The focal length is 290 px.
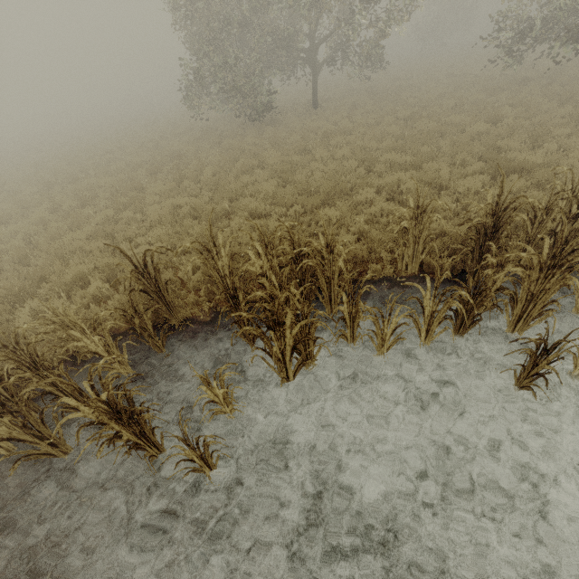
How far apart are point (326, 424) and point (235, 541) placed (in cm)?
166

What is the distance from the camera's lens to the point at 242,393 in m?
4.57

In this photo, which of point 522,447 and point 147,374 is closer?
point 522,447

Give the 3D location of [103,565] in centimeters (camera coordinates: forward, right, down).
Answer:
(321, -206, 307)

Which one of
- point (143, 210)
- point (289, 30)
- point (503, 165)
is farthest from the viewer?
point (289, 30)

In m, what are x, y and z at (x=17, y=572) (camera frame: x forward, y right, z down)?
(3.27, -3.07, 3.19)

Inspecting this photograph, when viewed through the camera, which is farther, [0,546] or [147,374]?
[147,374]

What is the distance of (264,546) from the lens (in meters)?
3.16

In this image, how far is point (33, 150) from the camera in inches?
1064

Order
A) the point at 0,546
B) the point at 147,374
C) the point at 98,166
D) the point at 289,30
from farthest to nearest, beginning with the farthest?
the point at 98,166
the point at 289,30
the point at 147,374
the point at 0,546

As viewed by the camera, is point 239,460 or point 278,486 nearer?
point 278,486

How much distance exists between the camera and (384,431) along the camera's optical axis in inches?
153

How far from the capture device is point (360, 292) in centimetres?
423

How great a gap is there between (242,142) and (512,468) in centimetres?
1567

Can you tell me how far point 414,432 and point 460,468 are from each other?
1.90ft

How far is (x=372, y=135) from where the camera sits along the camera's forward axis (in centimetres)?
1248

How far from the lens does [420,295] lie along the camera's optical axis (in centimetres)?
551

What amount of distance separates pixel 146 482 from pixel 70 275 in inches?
215

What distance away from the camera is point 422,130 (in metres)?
11.8

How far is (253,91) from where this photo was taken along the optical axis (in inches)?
689

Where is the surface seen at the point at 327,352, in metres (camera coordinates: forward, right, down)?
(4.91, 0.64, 1.07)
